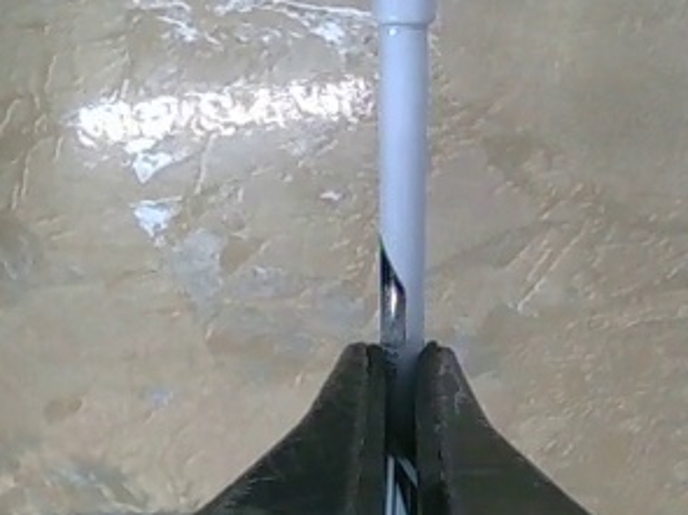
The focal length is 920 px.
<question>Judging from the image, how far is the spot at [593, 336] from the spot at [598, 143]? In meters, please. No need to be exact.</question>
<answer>Approx. 0.05 meters</answer>
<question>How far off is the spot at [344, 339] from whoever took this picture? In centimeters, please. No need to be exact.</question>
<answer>Approx. 23 centimeters</answer>
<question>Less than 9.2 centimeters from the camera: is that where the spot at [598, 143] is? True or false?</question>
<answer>False</answer>
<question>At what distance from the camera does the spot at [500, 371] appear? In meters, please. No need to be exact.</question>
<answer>Approx. 0.22 meters</answer>
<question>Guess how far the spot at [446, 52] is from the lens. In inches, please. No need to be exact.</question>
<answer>Approx. 8 inches</answer>
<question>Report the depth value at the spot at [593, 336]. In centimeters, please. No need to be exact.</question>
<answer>Approx. 21 centimeters</answer>
